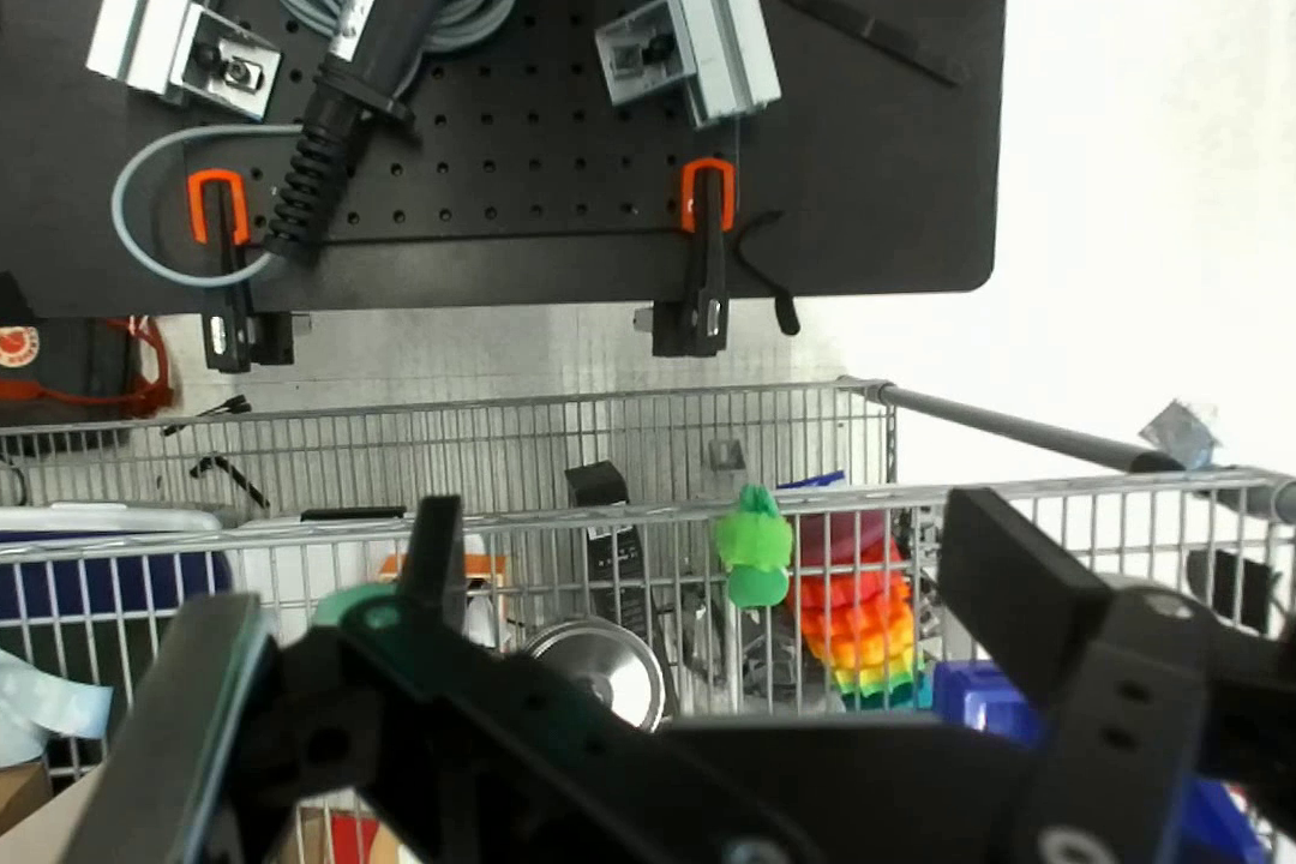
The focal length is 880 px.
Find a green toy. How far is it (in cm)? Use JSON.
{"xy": [754, 545], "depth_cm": 54.1}
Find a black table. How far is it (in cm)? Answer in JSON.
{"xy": [501, 269], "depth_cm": 51.3}
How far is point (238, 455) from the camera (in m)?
1.223
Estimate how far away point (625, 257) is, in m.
0.514
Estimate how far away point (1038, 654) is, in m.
0.128
